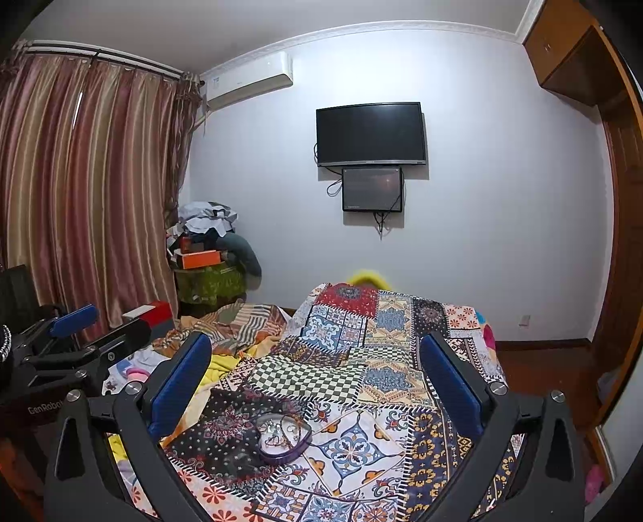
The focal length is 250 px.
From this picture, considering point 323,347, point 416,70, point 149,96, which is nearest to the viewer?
point 323,347

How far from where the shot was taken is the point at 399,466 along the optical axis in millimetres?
280

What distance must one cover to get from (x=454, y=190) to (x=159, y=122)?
8.000ft

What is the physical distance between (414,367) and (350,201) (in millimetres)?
1187

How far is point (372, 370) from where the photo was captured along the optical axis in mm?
577

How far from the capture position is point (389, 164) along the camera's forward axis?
4.897 feet

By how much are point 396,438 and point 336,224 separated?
4.924 ft

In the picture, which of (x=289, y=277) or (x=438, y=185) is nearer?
(x=438, y=185)

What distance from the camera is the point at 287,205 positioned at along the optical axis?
1826mm

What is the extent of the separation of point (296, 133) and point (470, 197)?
131.9 centimetres

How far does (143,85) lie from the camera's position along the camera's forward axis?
1327 mm

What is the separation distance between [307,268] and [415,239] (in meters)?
0.812

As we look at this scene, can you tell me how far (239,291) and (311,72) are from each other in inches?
73.81

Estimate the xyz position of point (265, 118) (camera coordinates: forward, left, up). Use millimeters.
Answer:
(1756, 447, 1161)

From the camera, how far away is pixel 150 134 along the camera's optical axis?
5.076 ft

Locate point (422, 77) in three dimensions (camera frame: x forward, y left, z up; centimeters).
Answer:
(130.2, -72.5, 129.4)

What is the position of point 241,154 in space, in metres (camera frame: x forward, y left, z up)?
(1.879, 0.659, 0.895)

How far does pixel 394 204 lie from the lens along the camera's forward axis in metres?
1.506

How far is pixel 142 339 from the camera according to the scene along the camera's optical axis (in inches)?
4.78

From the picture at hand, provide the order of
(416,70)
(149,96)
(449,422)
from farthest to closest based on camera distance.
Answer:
(149,96) → (416,70) → (449,422)

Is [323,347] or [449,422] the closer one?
[449,422]

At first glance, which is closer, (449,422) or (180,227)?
(449,422)

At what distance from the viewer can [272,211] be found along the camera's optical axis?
6.159 ft
